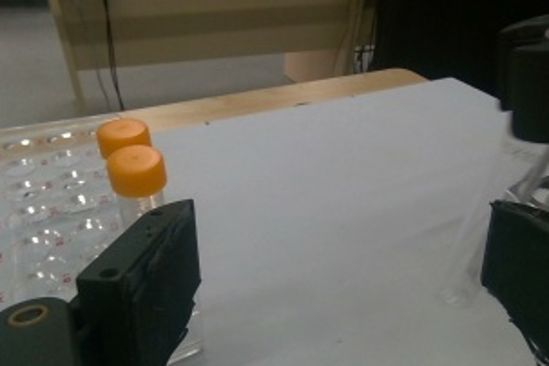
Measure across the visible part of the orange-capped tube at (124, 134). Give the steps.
Real size: about 1.9 cm
Endpoints: (99, 141), (146, 129)
Apparent size = sqrt((146 - 99)^2 + (141 - 129)^2) = 49 px
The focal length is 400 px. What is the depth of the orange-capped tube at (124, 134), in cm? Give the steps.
Distance = focal length * real size / apparent size = 400 * 1.9 / 49 = 15.5 cm
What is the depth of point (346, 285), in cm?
26.9
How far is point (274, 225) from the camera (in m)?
0.309
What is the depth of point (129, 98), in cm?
196.6
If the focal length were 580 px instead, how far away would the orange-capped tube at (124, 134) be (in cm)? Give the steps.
Distance = focal length * real size / apparent size = 580 * 1.9 / 49 = 22.5 cm
